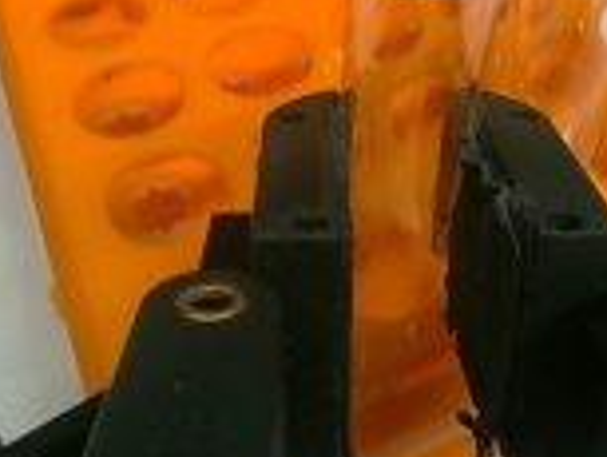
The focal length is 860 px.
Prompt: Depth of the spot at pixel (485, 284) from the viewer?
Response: Approximately 0.082 m

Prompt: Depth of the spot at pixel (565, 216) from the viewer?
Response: Approximately 0.076 m

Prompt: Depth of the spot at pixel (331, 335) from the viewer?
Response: Approximately 0.081 m

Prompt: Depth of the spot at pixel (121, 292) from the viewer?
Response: Approximately 0.115 m

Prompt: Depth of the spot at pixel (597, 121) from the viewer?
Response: Approximately 0.097 m

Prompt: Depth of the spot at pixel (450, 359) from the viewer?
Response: Approximately 0.095 m

